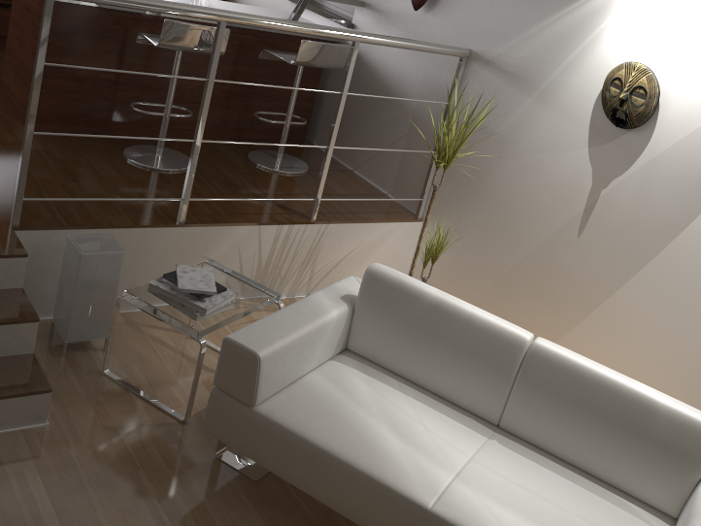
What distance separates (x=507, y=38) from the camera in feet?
14.5

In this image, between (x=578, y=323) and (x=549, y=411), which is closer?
(x=549, y=411)

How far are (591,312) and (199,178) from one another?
7.33 ft

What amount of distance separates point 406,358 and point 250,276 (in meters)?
1.37

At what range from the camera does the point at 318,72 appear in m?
5.69

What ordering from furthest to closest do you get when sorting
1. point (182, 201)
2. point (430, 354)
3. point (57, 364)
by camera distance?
point (182, 201)
point (57, 364)
point (430, 354)

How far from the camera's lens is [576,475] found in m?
3.11

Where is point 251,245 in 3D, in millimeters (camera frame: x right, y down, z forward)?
(-504, -97, 4439)

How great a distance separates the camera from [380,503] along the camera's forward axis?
286 cm

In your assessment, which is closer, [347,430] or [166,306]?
[347,430]

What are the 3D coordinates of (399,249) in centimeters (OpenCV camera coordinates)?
(29, -8, 505)

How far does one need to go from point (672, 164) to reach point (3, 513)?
2.90 metres

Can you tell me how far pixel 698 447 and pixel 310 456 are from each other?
4.34 feet

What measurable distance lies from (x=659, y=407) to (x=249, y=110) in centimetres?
342

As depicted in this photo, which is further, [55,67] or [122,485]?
[55,67]

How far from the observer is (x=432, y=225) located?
196 inches

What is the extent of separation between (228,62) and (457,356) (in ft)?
9.24

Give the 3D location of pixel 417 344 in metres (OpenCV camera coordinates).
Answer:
(0.26, 0.31, 3.39)

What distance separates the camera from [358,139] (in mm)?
5531

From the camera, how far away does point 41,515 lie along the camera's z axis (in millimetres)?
2937

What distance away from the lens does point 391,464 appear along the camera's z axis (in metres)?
2.93

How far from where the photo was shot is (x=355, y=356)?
3.52 meters

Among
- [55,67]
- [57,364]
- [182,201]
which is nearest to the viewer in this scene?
[57,364]
